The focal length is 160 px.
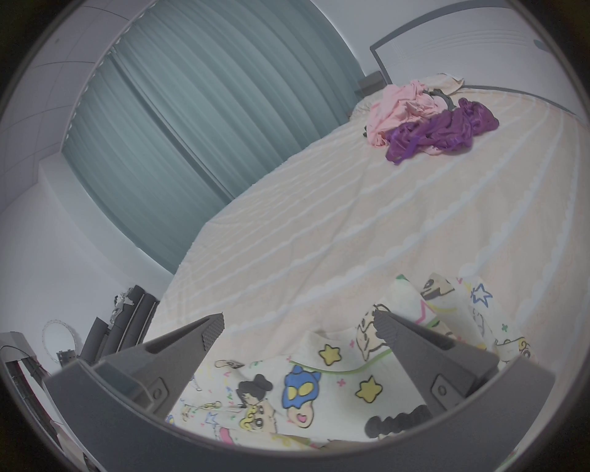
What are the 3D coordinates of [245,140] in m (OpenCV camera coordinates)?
(-0.429, -0.830, 1.232)

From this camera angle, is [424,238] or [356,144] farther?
[356,144]

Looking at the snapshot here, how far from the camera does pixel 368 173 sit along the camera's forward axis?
0.342 metres

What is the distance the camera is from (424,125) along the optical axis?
24.7 cm

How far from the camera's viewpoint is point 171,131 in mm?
1056

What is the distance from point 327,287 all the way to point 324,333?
5.9 cm

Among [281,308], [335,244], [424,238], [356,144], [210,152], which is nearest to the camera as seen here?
[424,238]

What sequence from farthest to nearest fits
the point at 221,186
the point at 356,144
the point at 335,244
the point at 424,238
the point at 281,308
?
the point at 221,186 → the point at 356,144 → the point at 335,244 → the point at 281,308 → the point at 424,238

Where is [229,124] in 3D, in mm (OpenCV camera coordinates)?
(-553, -952, 1138)

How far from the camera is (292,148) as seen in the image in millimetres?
1319

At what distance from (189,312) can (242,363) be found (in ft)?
0.991

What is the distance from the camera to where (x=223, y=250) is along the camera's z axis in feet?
1.791

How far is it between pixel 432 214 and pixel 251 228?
1.590ft

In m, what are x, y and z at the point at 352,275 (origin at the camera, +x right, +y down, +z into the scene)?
(0.074, 0.050, 0.193)

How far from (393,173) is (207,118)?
1518 millimetres

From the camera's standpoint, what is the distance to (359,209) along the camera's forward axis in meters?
0.274

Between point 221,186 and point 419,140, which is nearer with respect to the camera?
point 419,140

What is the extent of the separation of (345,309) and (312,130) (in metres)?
1.489

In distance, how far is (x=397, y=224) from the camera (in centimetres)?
20.5

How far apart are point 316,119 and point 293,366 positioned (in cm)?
158.1

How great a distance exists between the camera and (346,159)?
1.578 ft

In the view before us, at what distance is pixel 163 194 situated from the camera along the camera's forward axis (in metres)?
1.364

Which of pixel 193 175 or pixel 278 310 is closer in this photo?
pixel 278 310
